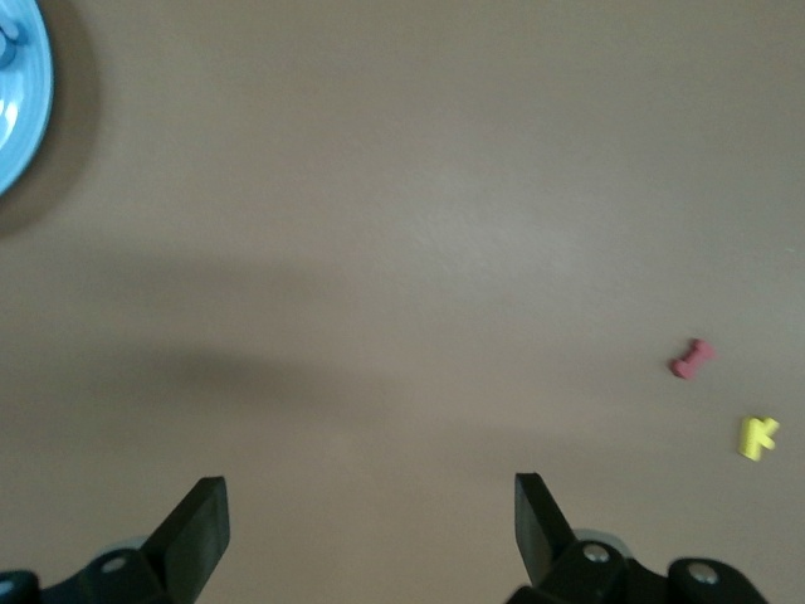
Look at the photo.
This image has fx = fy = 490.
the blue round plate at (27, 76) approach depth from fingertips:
13.7cm
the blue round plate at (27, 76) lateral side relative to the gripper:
left
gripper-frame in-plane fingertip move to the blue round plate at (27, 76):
left 20.6cm, then up 17.6cm
